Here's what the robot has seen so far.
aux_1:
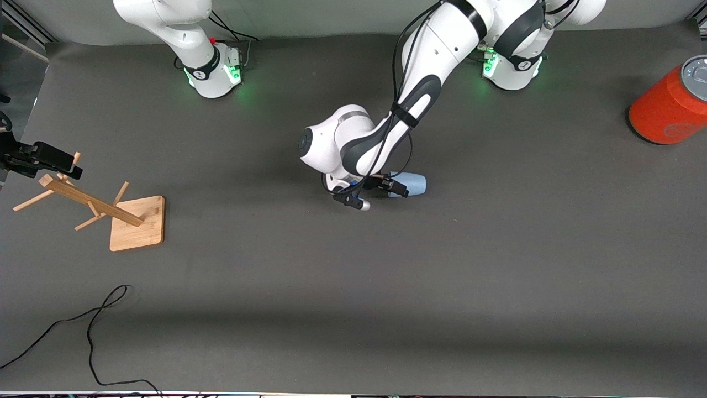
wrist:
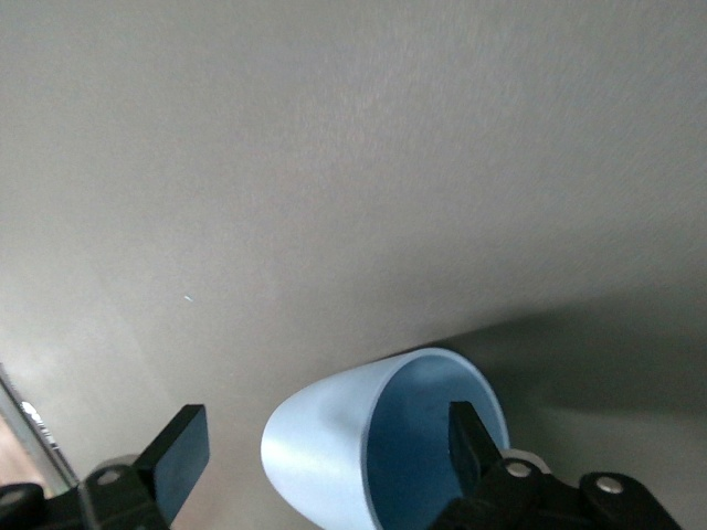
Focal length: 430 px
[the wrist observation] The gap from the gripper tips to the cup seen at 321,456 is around 0.9 cm.
